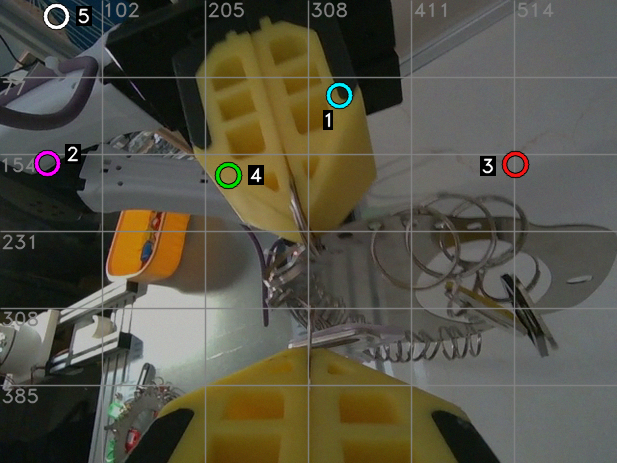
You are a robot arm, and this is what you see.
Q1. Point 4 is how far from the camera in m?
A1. About 0.104 m.

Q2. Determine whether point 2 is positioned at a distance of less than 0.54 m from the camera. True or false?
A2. True.

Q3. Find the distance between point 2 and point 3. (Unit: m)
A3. About 0.469 m.

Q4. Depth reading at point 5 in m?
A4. About 0.508 m.

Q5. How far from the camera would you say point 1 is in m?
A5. About 0.103 m.

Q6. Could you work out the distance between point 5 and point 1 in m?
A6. About 0.591 m.

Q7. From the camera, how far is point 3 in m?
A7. About 0.416 m.

